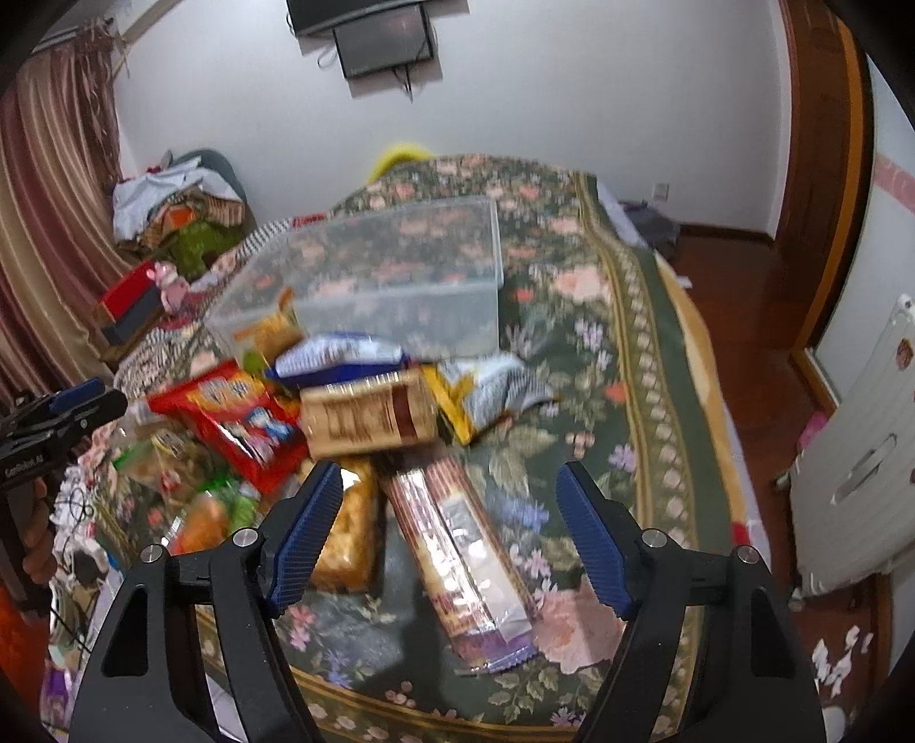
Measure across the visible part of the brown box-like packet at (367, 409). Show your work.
Real span ≈ 4.0 cm
Edge pixels: (363, 380), (375, 452)
Span in pixels = √((375 - 363)² + (452 - 380)²) = 73 px
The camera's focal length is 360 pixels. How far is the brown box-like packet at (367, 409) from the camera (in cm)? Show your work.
Distance = focal length · real span / span in pixels = 360 · 4.0 / 73 = 19.7 cm
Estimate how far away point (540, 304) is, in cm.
29.5
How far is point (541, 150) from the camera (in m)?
1.34
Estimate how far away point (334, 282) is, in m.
0.39
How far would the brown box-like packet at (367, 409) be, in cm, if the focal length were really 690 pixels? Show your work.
Distance = focal length · real span / span in pixels = 690 · 4.0 / 73 = 37.8 cm
